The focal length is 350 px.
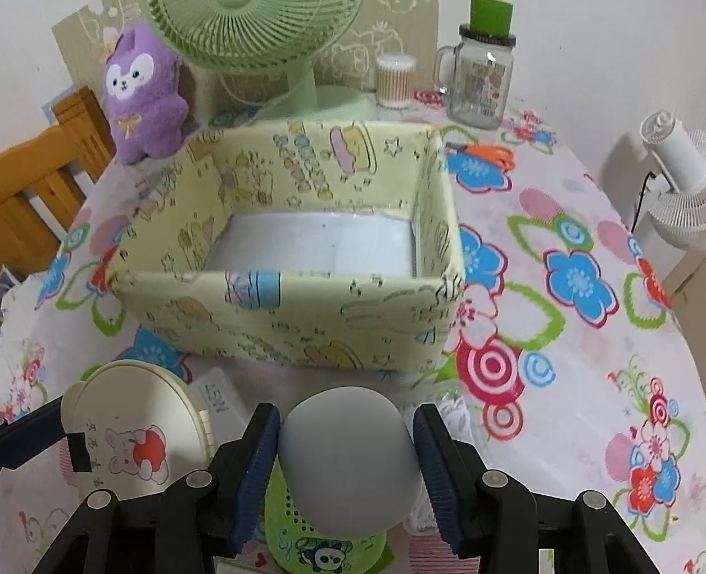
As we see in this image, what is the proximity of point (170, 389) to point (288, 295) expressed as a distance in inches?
2.66

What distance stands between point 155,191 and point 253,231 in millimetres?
105

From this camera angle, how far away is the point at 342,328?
0.180 metres

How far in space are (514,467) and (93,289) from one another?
414mm

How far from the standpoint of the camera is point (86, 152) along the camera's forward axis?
0.447 m

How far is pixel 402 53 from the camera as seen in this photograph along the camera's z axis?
1.484ft

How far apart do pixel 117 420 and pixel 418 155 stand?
0.841 feet

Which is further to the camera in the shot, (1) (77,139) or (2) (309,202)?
(1) (77,139)

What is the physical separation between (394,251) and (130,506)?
0.249 m

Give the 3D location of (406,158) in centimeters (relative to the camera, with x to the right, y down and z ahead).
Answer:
(4.2, -10.0, 25.5)

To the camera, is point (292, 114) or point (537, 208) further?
point (292, 114)

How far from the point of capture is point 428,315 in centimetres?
16.3

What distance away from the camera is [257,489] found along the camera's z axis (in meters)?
0.081

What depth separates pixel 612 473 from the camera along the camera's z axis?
0.553 feet

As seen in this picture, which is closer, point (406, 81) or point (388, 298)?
point (388, 298)

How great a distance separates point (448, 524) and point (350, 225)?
10.08 inches

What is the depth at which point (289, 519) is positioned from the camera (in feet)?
0.548

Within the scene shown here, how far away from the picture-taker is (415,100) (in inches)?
18.67

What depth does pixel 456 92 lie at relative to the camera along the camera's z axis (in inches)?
15.54

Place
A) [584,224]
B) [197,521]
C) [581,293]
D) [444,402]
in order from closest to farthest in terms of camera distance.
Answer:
[197,521] < [444,402] < [581,293] < [584,224]

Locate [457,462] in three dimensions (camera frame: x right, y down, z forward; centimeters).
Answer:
(2.8, 4.5, 7.9)

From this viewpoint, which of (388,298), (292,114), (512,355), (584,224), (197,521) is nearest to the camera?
(197,521)

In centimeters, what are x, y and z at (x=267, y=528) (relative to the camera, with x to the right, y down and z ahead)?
(-5.1, 14.1, 16.4)
